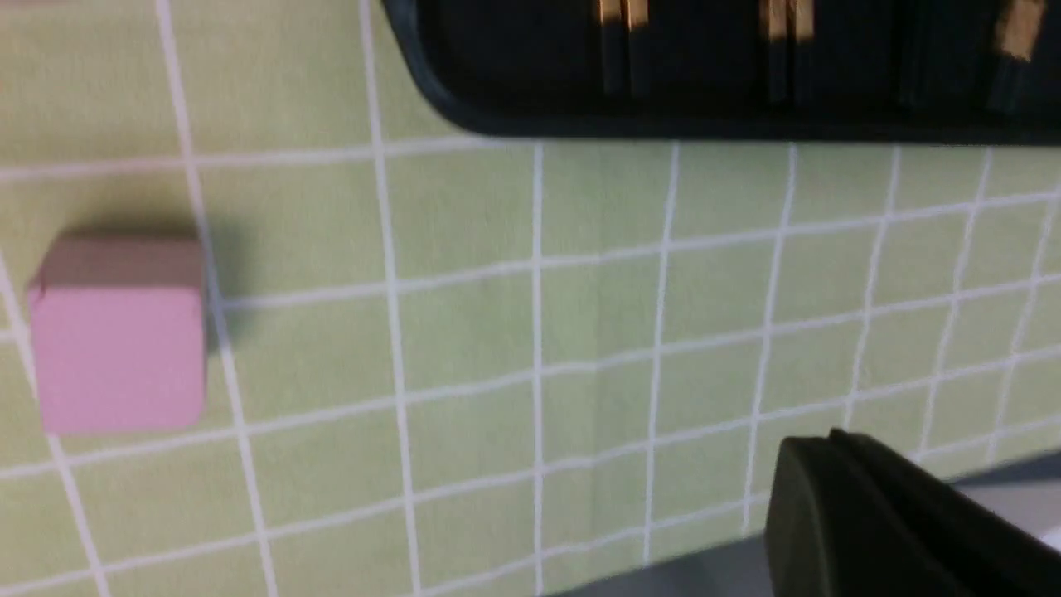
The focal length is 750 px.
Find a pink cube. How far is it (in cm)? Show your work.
Location: (120, 341)
Edge pixels: (114, 227), (121, 431)
Apparent size = sqrt((121 - 114)^2 + (431 - 227)^2) = 204 px
Actual size: about 5.3 cm
Distance = focal length * actual size / apparent size = 750 * 5.3 / 204 = 19.5 cm
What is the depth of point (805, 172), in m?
0.278
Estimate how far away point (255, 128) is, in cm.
20.0
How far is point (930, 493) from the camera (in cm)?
9.1
